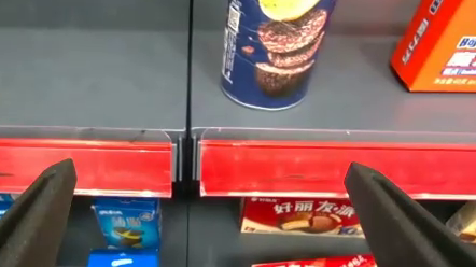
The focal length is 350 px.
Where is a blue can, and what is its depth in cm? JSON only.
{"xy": [277, 22], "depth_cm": 20.8}
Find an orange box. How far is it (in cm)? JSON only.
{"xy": [465, 46], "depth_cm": 24.0}
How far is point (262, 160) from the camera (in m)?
0.244
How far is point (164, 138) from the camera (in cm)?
24.0
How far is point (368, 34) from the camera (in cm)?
32.1
